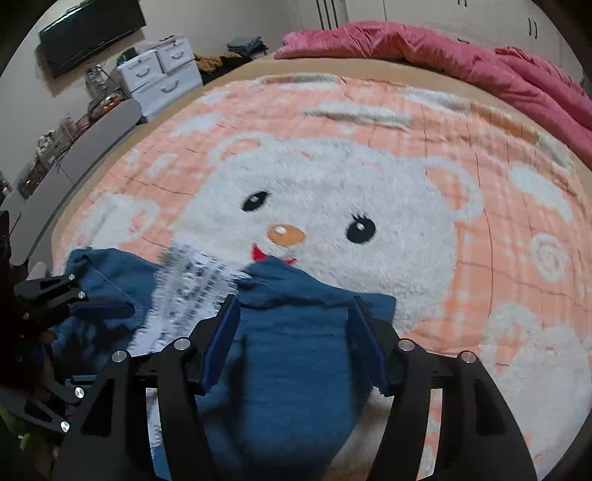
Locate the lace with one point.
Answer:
[192,292]

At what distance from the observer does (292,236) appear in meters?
0.203

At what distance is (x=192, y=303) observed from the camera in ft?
0.481

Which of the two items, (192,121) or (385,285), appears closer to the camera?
(385,285)

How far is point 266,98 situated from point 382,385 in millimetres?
505

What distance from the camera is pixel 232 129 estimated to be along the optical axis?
0.346m

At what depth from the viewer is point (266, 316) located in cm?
14.4

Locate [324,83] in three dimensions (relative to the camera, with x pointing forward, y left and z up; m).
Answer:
(0.416, -0.068, 0.362)

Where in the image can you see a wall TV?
[92,29]

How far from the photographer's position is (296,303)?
14.2 centimetres

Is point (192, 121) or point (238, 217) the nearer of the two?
point (238, 217)

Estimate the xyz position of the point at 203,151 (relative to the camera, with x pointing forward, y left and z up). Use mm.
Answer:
(322, 144, 149)

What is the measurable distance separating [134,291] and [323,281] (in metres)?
0.168

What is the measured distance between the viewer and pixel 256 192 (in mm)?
245

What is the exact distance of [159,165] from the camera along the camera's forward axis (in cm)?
33.5

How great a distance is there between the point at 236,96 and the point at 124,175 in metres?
0.319

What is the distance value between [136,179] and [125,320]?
293 mm

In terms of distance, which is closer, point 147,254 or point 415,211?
point 415,211

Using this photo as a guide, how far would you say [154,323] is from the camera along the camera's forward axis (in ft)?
0.489

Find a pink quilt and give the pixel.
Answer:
(444, 51)
